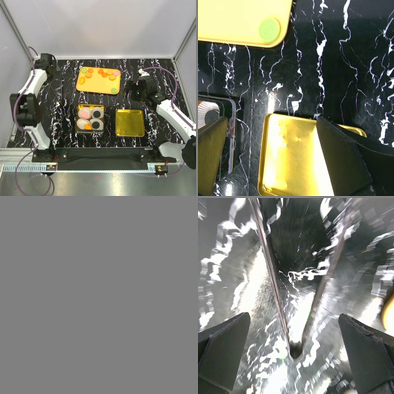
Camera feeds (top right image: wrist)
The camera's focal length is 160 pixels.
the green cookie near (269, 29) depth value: 29.2 cm.
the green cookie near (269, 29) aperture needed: 4.1 cm.
